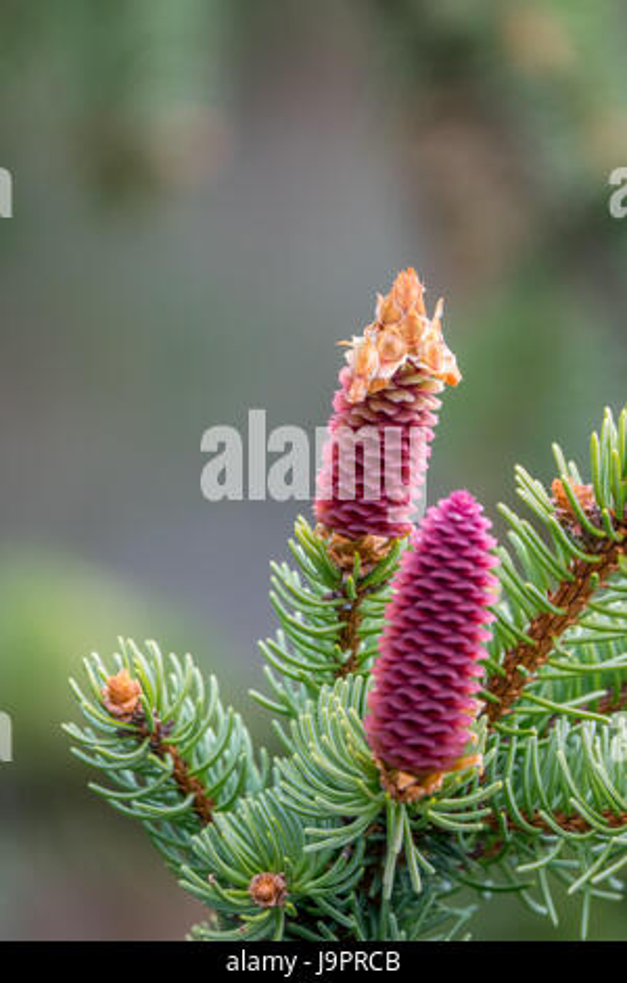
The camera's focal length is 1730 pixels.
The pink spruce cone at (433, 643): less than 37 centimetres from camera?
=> yes
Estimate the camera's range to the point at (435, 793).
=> 27.2 centimetres
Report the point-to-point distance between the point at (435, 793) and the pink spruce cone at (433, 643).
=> 2.7 centimetres
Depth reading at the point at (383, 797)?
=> 27.0 centimetres
